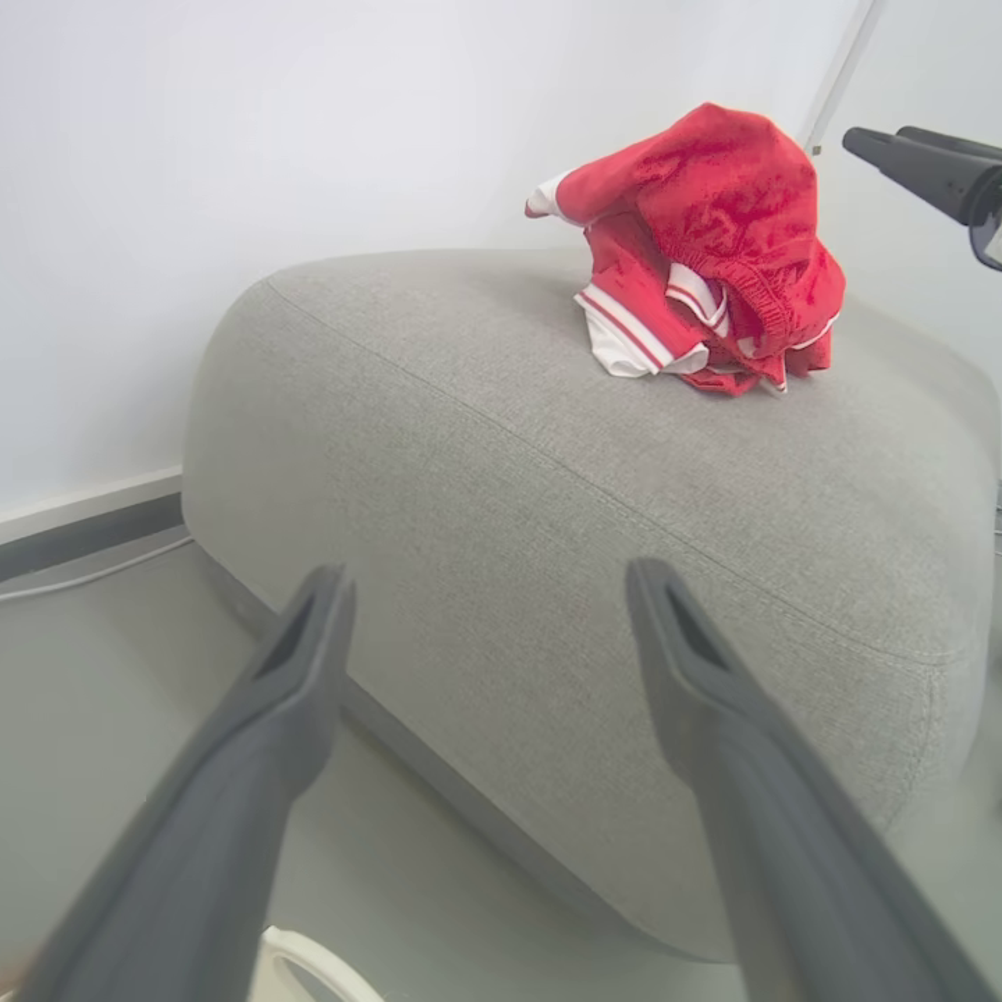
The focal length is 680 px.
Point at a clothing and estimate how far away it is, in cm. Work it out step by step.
Location: (714, 238)
Edges: (645, 139), (762, 384)
Span in pixels = √((762 - 645)² + (384 - 139)²) = 272 px
Physical span ≈ 17.5 cm
Distance = focal length × physical span / span in pixels = 680 × 17.5 / 272 = 43.8 cm
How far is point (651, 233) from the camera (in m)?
0.45
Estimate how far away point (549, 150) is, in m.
0.89
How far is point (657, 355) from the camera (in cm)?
42.9
